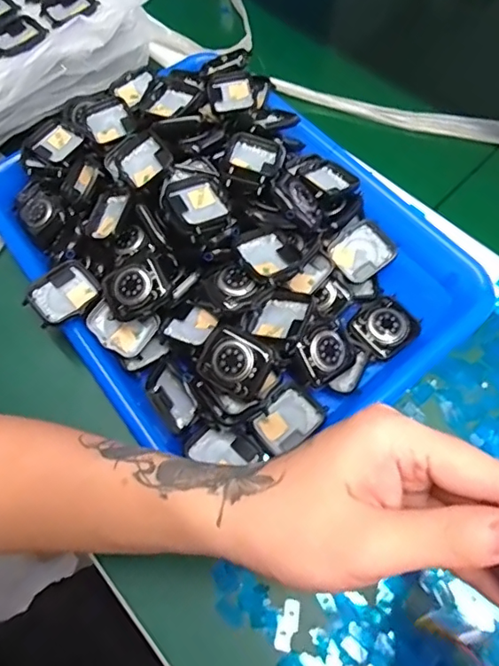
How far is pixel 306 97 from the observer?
0.433m

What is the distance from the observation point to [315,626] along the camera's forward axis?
308 mm

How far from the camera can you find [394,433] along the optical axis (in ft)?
0.703

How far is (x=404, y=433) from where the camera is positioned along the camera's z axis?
0.702 ft

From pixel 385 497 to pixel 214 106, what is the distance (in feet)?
1.017

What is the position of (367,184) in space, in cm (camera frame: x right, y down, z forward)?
(9.0, -11.5, 38.3)

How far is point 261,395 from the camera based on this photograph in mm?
314

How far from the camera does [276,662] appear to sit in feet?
0.993

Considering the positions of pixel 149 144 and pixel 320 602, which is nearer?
pixel 320 602

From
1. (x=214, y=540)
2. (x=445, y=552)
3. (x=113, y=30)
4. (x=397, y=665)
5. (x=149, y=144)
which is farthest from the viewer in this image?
(x=113, y=30)

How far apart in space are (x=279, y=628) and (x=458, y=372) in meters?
0.191

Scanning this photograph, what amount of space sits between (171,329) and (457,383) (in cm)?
19.5

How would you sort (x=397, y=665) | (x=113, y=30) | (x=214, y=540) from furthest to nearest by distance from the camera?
(x=113, y=30)
(x=397, y=665)
(x=214, y=540)

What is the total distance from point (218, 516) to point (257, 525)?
0.74 inches

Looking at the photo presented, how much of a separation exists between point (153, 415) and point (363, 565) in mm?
179

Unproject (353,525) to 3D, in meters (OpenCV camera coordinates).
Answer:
(0.039, 0.071, 0.209)

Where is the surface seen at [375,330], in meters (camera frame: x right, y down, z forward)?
(0.085, -0.004, 0.354)

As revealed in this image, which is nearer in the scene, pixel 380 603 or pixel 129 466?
pixel 129 466

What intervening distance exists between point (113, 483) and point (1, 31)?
389 millimetres

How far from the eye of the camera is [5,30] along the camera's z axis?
39.8cm

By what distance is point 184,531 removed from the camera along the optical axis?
240mm

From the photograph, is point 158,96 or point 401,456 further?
point 158,96

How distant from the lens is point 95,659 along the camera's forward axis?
404mm
